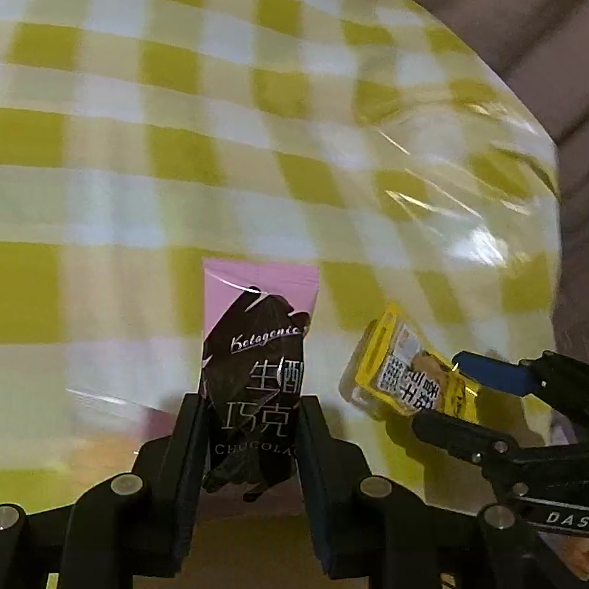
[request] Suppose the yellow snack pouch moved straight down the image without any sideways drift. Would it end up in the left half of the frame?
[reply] no
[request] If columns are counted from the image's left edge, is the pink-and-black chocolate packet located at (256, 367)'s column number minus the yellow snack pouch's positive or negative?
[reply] negative
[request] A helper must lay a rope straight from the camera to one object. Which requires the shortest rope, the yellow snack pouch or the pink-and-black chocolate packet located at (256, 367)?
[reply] the pink-and-black chocolate packet
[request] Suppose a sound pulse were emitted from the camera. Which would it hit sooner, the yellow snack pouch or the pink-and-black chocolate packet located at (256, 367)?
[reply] the pink-and-black chocolate packet
